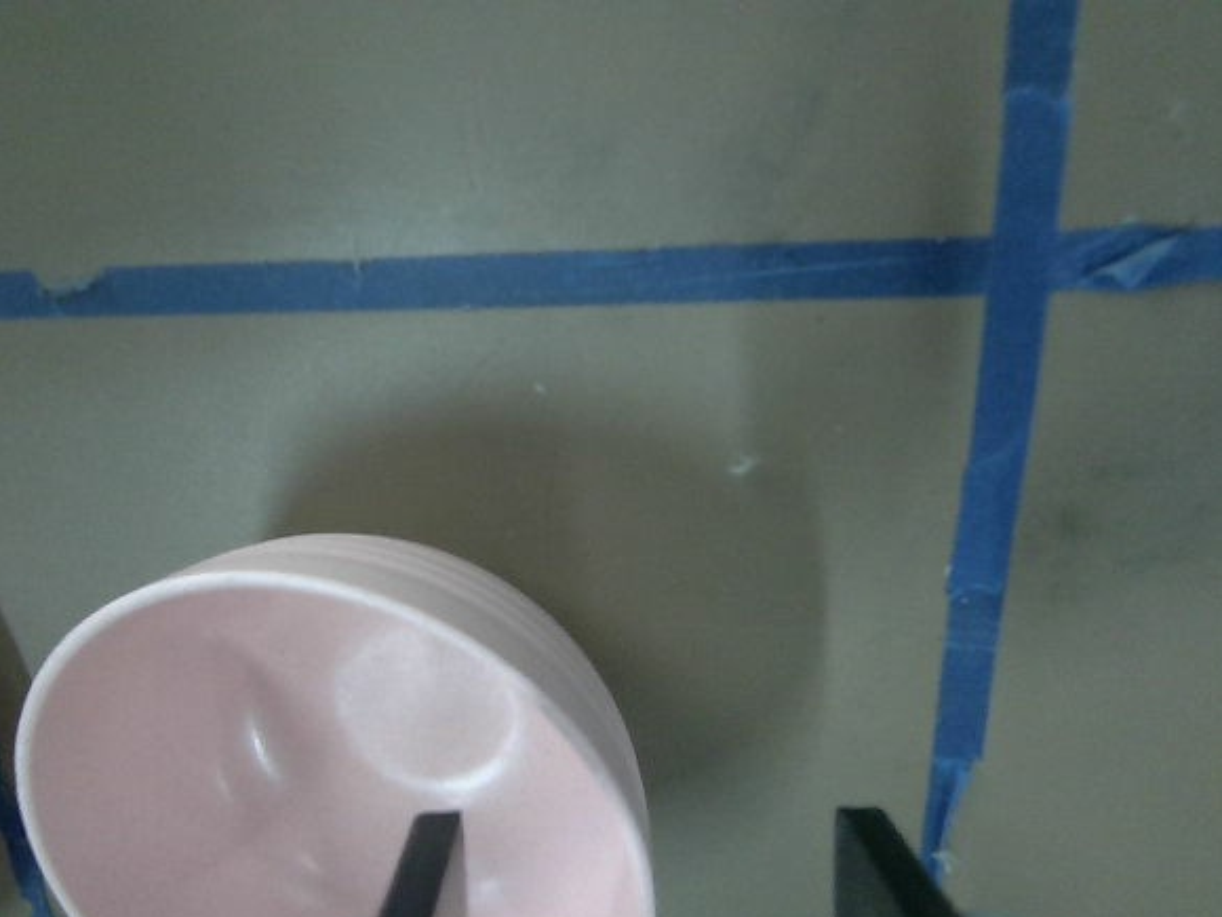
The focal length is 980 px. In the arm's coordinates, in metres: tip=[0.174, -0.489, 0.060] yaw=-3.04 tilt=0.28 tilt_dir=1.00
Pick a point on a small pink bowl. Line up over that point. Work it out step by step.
Small pink bowl: at (237, 738)
Going straight down, the gripper lands at: (648, 861)
Error right in the image ≈ -0.095 m
Error up in the image ≈ -0.008 m, after correcting for the viewing angle (in raw pixels, the point is above the landing spot)
Image right, in the arm's axes = (cos(yaw), sin(yaw)) = (cos(-3.04), sin(-3.04)) = (-0.995, -0.101)
Image up, in the arm's axes = (-sin(yaw), cos(yaw)) = (0.101, -0.995)
Move = error right × image right + error up × image up = -0.095 × (-0.995, -0.101) + (-0.008) × (0.101, -0.995) = (0.094, 0.018) m
Target = tip + move = (0.174, -0.489) + (0.094, 0.018) = (0.268, -0.471) m
Distance to move = √(0.094² + 0.018²) = 0.096 m
Lined up already (within 0.02 m)? 0.096 ≥ 0.02, so no
